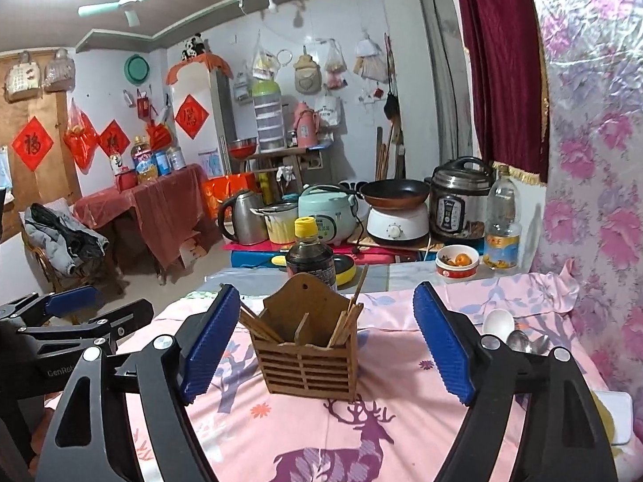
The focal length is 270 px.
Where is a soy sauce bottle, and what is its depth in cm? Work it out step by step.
Position in the image: (310, 256)
Endpoints: (286, 256), (333, 253)
Size in the image = sqrt((333 - 286)^2 + (256 - 253)^2) = 47 px
Physical size ≈ 7.1 cm
Depth = focal length * physical size / size in the image = 270 * 7.1 / 47 = 40.8 cm
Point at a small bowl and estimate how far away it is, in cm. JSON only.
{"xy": [448, 271], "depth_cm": 62.2}
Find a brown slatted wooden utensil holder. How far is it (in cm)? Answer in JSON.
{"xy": [303, 310], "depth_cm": 39.3}
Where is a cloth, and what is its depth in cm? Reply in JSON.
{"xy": [167, 205], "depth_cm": 172.2}
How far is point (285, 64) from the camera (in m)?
2.27
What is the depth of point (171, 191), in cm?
177.0
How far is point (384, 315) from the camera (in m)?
0.55
